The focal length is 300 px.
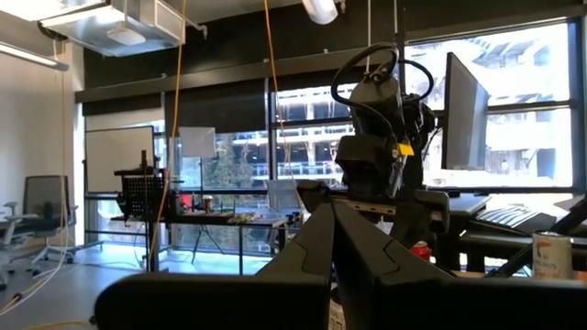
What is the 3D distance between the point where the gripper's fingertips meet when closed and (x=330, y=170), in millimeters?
3365

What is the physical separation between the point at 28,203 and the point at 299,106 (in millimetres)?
3296

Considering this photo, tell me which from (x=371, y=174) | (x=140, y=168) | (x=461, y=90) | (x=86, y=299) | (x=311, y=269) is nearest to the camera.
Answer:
(x=311, y=269)

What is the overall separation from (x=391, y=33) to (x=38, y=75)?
4.36m

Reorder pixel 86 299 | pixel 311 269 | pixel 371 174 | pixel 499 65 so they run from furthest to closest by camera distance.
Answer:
pixel 499 65, pixel 86 299, pixel 371 174, pixel 311 269

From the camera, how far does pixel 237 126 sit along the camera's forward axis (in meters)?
3.67

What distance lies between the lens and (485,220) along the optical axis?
38.93 inches

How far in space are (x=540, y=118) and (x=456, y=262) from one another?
2958mm

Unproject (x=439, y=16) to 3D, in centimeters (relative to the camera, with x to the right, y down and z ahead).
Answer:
(153.4, -161.6, 314.6)

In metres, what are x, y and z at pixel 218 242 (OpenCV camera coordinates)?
(-0.956, 0.919, 3.653)

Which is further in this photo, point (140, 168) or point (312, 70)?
point (312, 70)

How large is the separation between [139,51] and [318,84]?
232.8cm

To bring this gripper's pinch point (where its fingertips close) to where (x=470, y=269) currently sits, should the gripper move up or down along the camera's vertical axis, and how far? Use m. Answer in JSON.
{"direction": "down", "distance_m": 0.300}

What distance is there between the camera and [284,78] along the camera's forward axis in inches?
139.53

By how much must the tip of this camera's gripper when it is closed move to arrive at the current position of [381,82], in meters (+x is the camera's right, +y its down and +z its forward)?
(0.090, -0.121, 0.241)

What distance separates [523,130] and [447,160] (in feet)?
9.30

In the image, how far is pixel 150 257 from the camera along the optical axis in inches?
105.54

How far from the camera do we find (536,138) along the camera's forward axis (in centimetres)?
300.6

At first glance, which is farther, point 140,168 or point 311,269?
point 140,168

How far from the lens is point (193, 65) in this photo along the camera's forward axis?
12.367 feet

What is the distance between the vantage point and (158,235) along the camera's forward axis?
8.842ft

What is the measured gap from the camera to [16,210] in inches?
136.63

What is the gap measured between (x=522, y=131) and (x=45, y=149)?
5618mm

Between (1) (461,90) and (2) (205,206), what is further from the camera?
(2) (205,206)

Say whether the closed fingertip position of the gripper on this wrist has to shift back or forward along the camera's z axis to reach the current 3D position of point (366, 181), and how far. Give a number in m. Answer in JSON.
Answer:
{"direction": "forward", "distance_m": 0.236}

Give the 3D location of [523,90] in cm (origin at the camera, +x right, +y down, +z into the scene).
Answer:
(234.0, -80.1, 302.8)

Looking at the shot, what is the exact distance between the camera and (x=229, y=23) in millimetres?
3641
